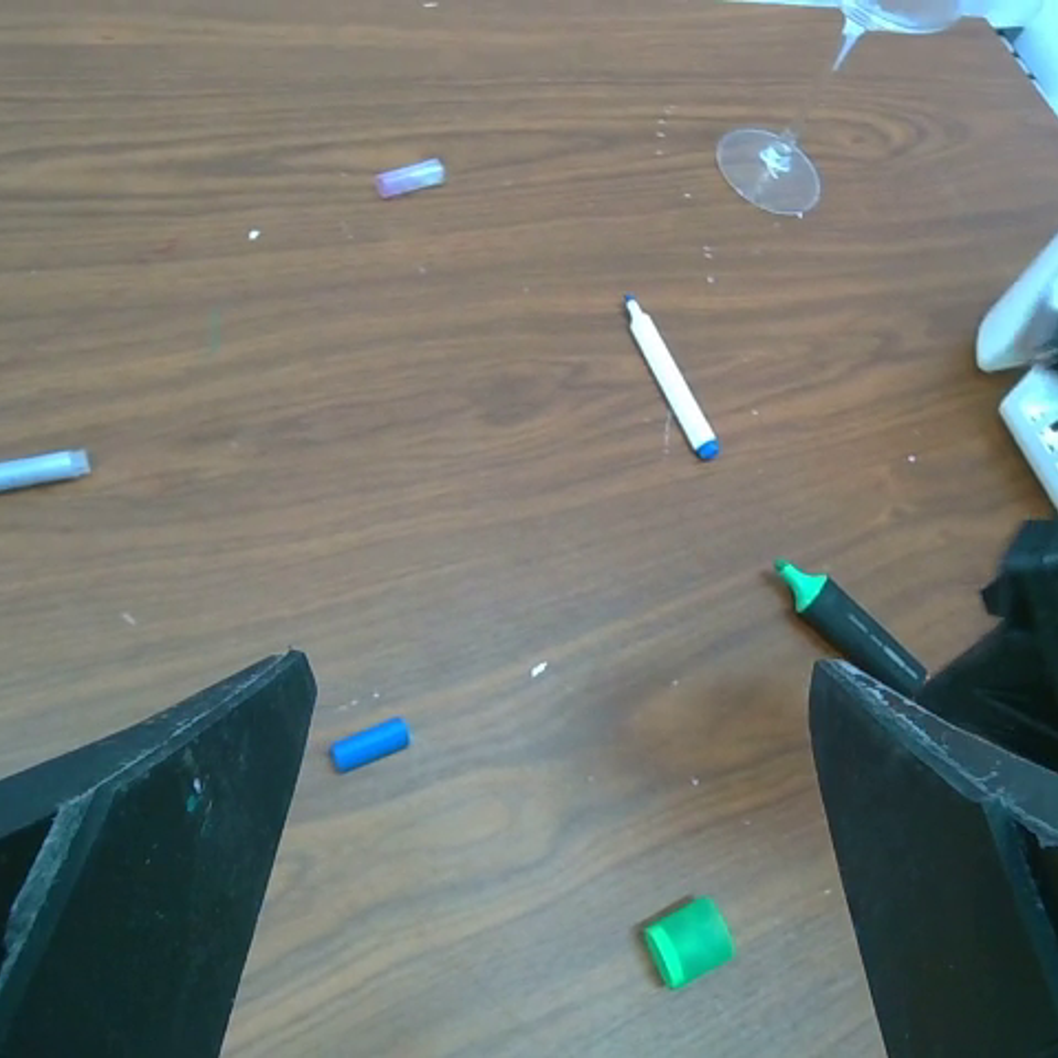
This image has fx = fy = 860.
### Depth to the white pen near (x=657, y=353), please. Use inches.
Around 19.3 inches

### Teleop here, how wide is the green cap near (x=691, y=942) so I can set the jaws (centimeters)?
Around 3.3 centimeters

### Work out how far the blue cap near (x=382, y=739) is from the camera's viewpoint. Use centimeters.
Around 35.1 centimeters

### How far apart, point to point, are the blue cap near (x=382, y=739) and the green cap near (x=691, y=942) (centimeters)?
Around 15.1 centimeters

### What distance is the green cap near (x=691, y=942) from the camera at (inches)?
Around 13.8 inches

